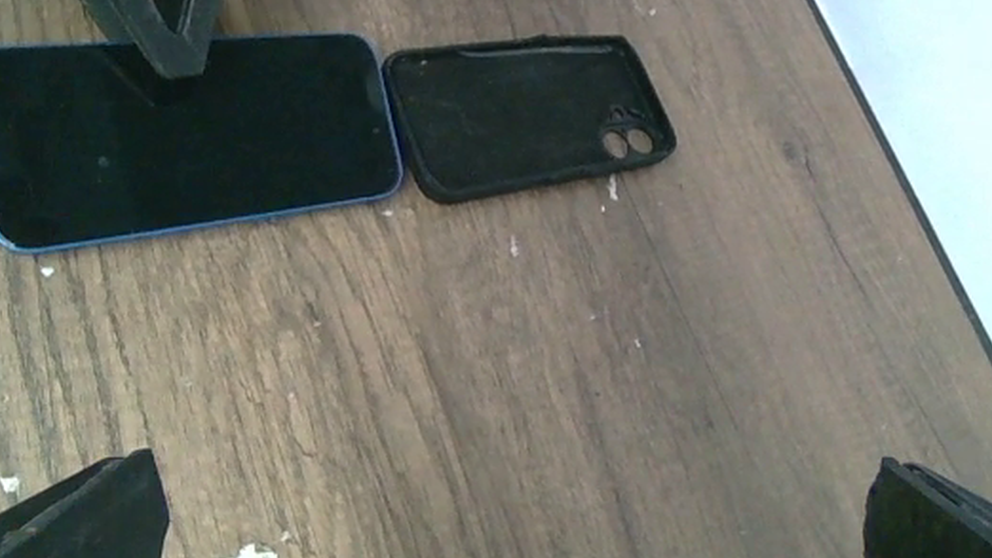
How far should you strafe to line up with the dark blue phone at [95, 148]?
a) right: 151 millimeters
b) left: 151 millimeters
b) left: 151 millimeters
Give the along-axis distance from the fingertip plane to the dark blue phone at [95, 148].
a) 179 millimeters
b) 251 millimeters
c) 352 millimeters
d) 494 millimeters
a) 179 millimeters
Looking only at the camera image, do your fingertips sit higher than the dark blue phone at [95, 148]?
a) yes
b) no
b) no
